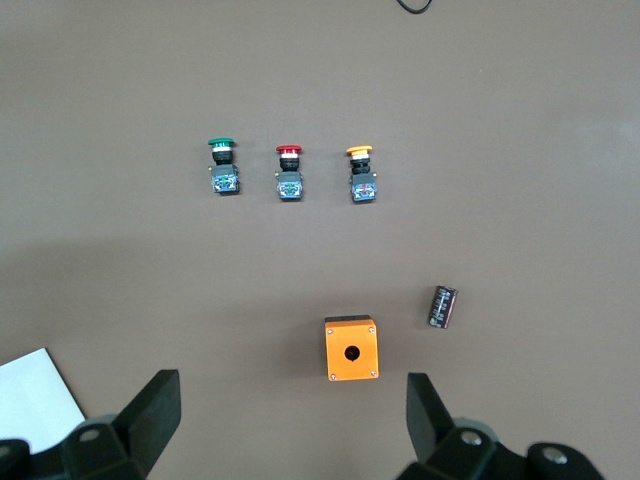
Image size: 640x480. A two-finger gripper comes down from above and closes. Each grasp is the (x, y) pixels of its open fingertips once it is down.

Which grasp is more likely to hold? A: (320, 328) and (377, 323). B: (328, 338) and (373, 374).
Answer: A

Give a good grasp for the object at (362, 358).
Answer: [[320, 348], [380, 343]]

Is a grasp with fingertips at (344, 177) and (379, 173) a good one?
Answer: Yes

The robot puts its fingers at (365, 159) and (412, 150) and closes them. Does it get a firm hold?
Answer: No

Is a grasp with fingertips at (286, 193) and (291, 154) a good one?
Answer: No

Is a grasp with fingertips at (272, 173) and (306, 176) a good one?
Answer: Yes

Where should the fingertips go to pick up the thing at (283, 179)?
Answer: [[269, 173], [308, 173]]

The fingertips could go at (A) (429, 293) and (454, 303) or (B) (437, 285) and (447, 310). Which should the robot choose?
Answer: A

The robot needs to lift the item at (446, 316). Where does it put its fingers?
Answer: [[426, 301], [453, 309]]

